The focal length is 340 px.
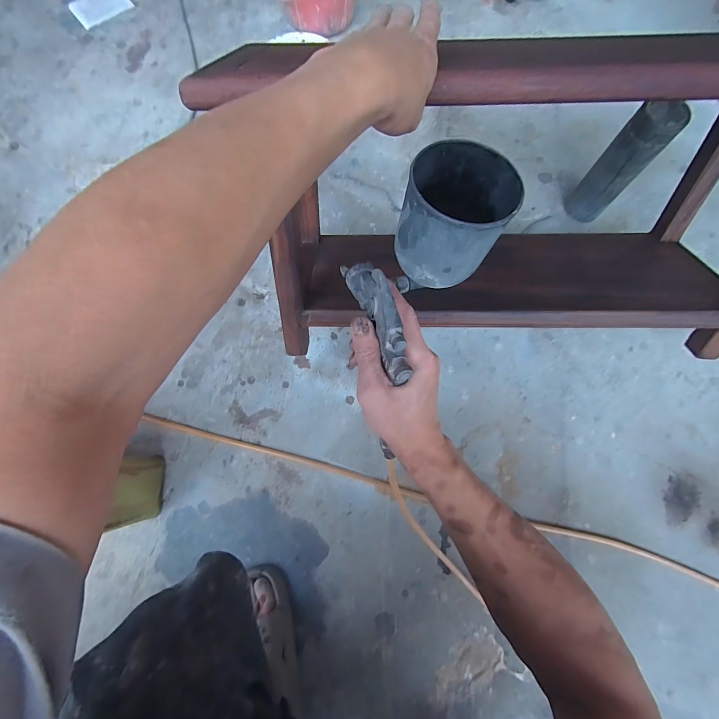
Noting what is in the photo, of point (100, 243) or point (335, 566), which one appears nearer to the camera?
point (100, 243)

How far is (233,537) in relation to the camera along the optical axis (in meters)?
0.571

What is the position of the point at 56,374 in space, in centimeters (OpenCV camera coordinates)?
(-11.2, 0.6, 12.6)

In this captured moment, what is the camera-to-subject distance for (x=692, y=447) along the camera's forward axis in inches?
22.85

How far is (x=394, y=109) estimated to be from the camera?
0.732ft

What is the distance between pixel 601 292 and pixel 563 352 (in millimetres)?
164

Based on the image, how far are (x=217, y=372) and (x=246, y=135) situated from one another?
538 mm

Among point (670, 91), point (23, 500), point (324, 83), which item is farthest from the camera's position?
point (670, 91)

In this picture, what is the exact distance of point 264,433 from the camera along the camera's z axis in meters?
0.613

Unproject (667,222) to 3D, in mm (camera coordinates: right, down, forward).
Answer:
(498, -222, 552)

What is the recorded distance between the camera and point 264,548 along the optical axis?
57.0 cm

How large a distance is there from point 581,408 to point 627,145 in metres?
0.423

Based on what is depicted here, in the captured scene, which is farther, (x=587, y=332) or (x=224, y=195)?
(x=587, y=332)

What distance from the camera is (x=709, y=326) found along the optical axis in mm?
465

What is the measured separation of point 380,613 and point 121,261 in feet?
2.006

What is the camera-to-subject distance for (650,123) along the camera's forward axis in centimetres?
49.0

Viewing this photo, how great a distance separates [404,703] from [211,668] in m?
0.470

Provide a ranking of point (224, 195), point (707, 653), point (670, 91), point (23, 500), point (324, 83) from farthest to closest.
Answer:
point (707, 653) > point (670, 91) > point (324, 83) > point (224, 195) > point (23, 500)

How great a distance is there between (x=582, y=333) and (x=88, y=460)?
2.366 feet

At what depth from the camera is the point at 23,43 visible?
0.817 m

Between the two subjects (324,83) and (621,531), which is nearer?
(324,83)

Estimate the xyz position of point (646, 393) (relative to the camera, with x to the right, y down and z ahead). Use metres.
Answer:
(0.510, 0.060, 0.604)

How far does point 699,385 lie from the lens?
59.4 centimetres
